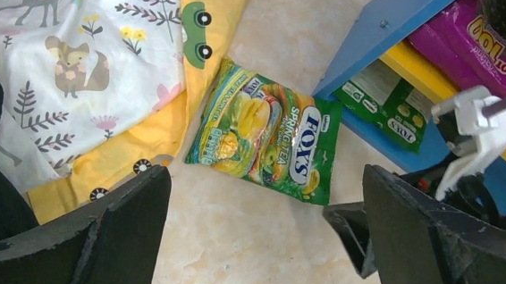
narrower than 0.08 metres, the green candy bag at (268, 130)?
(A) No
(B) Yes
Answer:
A
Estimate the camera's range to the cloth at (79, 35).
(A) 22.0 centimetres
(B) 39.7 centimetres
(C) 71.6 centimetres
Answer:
B
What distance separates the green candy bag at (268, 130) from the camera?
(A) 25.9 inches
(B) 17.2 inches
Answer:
B
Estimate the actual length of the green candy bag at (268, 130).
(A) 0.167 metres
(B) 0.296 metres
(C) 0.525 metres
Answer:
A
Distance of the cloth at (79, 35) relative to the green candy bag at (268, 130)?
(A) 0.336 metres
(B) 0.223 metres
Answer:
B
